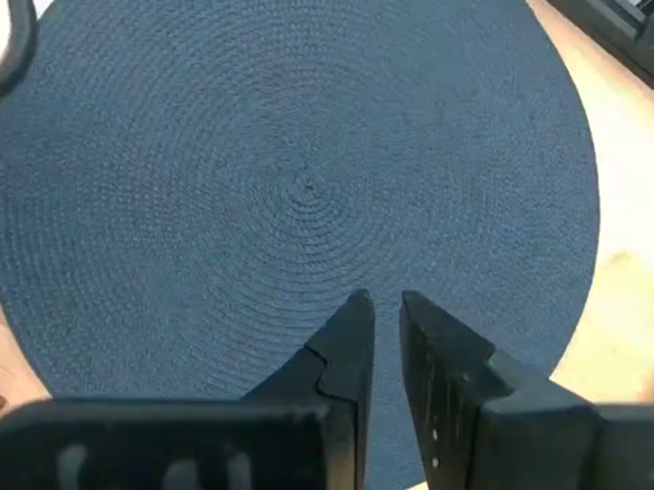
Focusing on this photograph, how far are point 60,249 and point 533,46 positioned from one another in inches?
12.68

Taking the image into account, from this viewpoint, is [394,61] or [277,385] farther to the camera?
[394,61]

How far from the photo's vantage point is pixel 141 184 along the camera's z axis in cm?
26.9

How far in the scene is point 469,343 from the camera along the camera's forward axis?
0.075 m

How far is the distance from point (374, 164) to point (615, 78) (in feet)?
0.571

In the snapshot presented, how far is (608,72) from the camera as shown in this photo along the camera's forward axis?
0.284 m

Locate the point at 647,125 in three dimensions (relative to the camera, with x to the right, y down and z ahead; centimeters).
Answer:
(21.3, -7.9, 28.2)

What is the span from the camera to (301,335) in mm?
265

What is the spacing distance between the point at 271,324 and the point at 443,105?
0.571 feet

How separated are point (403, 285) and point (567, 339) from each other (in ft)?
0.356

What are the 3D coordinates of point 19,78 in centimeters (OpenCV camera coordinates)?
(-18.6, -10.1, 27.2)

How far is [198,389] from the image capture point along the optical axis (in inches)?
10.24

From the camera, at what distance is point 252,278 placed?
0.266 meters

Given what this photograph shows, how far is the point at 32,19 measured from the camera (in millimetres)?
275

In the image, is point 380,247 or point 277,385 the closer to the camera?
point 277,385

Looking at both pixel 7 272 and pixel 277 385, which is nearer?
pixel 277 385

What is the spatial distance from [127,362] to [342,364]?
23.1 cm

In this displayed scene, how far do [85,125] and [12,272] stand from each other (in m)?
0.096

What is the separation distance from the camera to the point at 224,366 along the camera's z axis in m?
0.262

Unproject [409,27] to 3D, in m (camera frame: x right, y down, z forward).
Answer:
(0.053, -0.140, 0.281)

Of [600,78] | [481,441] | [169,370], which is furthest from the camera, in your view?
[600,78]

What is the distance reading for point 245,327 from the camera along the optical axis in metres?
0.264

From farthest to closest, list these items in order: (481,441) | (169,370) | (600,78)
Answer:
(600,78) → (169,370) → (481,441)
